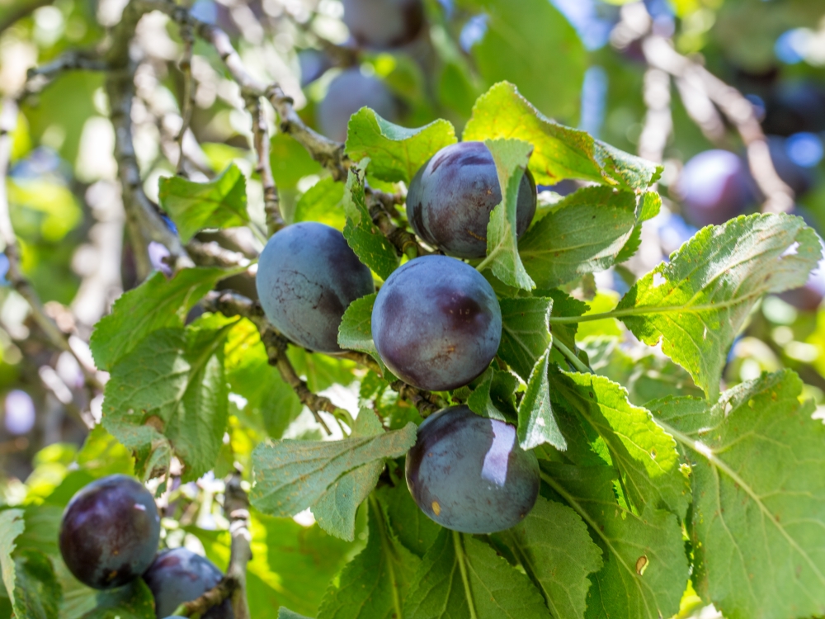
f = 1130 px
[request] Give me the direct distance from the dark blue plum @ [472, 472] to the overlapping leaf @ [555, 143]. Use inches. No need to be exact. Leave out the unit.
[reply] 4
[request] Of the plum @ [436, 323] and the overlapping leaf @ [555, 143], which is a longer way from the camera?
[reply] overlapping leaf
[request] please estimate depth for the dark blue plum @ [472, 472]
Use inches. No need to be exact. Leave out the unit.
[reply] 12
